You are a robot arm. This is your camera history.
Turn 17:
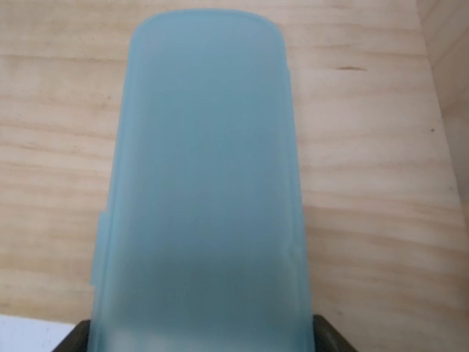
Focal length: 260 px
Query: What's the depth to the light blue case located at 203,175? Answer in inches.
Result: Approximately 4.0 inches.
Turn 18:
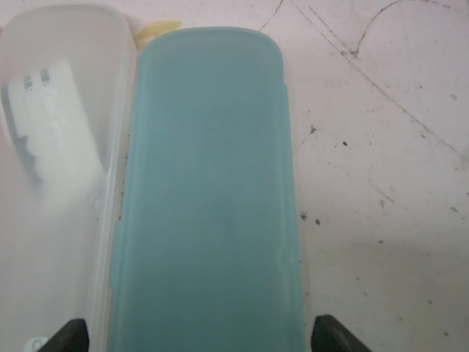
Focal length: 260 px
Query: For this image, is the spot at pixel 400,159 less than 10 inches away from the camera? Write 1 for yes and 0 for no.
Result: 1
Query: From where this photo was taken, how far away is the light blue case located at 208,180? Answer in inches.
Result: Approximately 4.6 inches.
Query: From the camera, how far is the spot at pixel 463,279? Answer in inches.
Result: Approximately 5.1 inches.
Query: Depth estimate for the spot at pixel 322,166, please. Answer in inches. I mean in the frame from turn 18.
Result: Approximately 5.5 inches.
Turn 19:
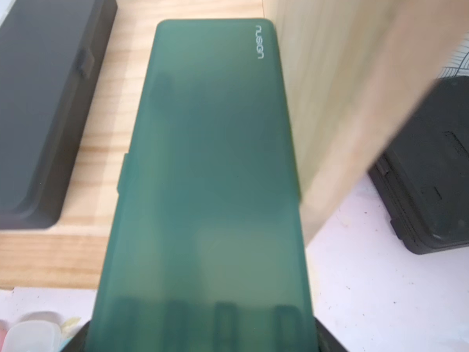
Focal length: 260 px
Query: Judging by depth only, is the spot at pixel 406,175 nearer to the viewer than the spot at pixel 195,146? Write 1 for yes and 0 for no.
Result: 0
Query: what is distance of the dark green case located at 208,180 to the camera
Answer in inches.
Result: Approximately 4.0 inches.
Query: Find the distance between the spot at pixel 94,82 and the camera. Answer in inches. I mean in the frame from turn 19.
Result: Approximately 6.5 inches.
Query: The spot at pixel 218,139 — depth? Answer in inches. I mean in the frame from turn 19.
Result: Approximately 4.4 inches.
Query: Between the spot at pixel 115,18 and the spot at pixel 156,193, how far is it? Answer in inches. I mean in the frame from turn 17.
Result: Approximately 4.6 inches.
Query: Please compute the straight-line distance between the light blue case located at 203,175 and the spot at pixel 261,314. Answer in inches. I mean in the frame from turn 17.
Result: Approximately 1.9 inches.
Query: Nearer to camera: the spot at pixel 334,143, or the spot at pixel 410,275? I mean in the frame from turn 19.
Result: The spot at pixel 334,143.
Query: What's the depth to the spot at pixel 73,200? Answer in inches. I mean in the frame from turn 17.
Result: Approximately 4.5 inches.
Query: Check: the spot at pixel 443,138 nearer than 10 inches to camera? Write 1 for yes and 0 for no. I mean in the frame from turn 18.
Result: 1
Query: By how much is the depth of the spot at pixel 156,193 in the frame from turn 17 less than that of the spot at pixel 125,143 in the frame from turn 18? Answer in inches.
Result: 1.3 inches.
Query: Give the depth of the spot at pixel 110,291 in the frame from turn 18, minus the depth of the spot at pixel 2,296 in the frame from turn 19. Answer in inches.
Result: -9.8 inches.
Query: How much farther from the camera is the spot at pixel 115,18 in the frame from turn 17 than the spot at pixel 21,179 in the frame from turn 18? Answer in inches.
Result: 1.6 inches.
